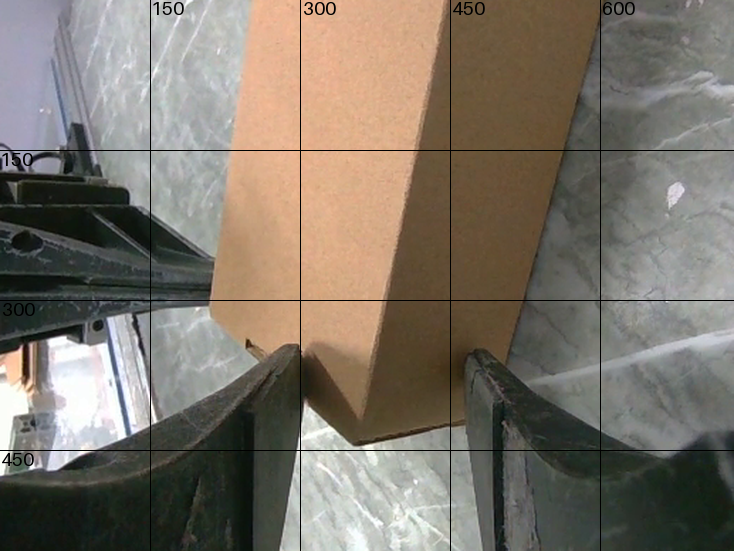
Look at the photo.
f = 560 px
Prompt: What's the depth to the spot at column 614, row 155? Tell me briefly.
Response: Close to 13.6 cm.

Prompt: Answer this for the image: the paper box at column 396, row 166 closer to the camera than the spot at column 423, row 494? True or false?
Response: true

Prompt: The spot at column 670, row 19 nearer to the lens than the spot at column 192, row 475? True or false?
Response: false

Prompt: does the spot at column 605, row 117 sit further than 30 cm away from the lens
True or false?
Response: false

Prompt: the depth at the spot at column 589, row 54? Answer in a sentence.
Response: It's about 14.1 cm away.

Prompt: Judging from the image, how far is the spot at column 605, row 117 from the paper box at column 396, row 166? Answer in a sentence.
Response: That's roughly 5.8 cm.

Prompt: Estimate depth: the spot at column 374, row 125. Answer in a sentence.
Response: It's 12.9 cm away.

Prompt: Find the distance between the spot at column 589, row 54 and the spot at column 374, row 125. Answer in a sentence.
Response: I get 6.2 cm.

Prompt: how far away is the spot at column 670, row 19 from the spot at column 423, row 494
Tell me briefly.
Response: roughly 15.7 cm

